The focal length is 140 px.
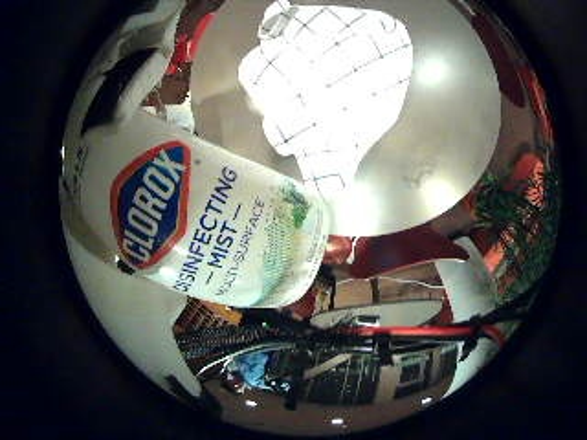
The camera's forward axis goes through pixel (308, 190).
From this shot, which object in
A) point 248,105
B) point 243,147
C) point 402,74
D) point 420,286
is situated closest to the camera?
point 402,74

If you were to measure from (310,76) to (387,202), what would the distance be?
30.6cm

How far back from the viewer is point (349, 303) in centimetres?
199.6

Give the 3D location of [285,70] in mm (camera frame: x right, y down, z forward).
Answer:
(-49, -207, 201)

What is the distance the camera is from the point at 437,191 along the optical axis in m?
0.256

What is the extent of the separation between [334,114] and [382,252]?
50.3cm

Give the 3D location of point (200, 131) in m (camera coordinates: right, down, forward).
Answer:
(-0.336, -0.162, 0.325)

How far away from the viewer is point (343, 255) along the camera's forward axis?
874 mm

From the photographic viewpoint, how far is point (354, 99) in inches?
7.90

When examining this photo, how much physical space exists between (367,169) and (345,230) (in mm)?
170

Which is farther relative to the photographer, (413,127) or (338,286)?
(338,286)

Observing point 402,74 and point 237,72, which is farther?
point 237,72

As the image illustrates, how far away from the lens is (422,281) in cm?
156.9

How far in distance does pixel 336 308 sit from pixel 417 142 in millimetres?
929

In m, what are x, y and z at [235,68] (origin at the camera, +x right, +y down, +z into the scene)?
(-0.188, -0.285, 0.242)

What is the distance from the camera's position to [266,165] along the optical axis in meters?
0.325

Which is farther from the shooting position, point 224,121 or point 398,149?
point 224,121

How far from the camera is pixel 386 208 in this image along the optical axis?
30.2 centimetres

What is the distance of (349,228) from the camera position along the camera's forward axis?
1.130ft

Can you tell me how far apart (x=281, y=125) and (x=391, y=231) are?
0.358 metres

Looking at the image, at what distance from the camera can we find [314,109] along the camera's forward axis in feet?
0.680

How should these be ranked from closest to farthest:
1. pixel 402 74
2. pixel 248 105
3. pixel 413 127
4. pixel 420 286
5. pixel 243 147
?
pixel 402 74
pixel 413 127
pixel 248 105
pixel 243 147
pixel 420 286

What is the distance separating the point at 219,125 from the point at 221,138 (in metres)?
0.036
